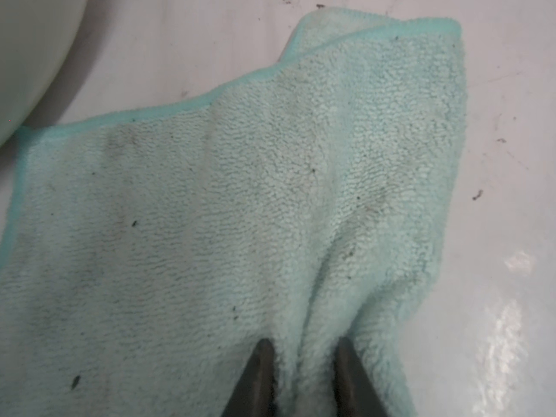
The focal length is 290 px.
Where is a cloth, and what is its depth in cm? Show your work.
Pixel: (208, 209)
Opposite edges: (4, 232), (443, 232)
Apparent size = 443 - 4 = 439 px
True size ≈ 17.6 cm
Distance from the camera = focal length × true size / apparent size = 290 × 17.6 / 439 = 11.6 cm
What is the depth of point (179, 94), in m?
0.138
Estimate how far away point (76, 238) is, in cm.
11.7
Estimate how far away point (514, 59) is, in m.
0.128
